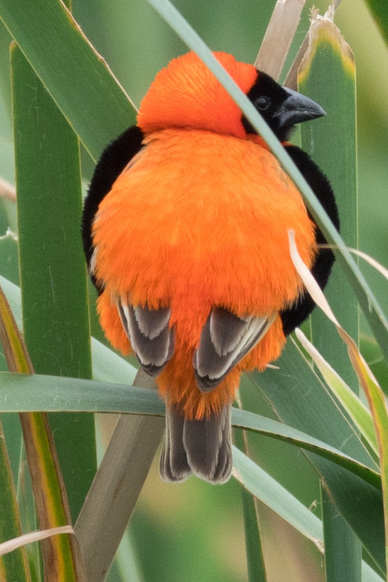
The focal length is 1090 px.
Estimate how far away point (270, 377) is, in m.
0.275
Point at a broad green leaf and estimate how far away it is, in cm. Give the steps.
Pixel: (53, 262)
Edges: (14, 46), (77, 514)
Size in the image = √((77 − 14)² + (514 − 46)²) = 472 px
Physical size ≈ 11.8 cm
Distance from the camera = focal length × physical size / size in the image = 1090 × 11.8 / 472 = 27.2 cm
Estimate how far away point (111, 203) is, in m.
0.269
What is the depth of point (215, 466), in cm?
26.2
